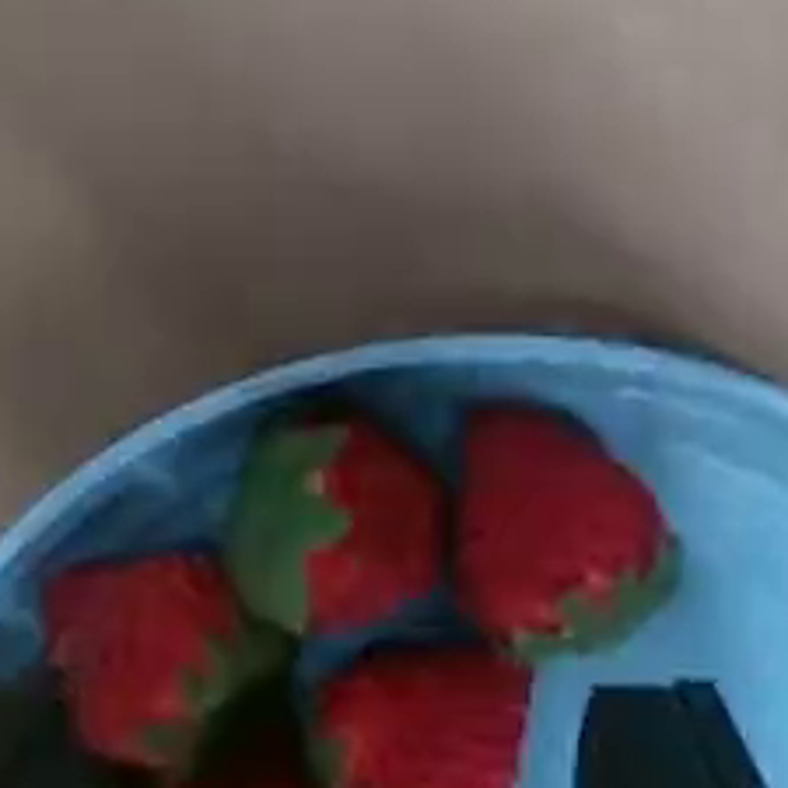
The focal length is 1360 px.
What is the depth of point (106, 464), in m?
0.19
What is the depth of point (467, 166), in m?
0.20
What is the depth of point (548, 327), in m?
0.21
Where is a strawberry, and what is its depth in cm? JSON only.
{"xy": [562, 534], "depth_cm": 18.2}
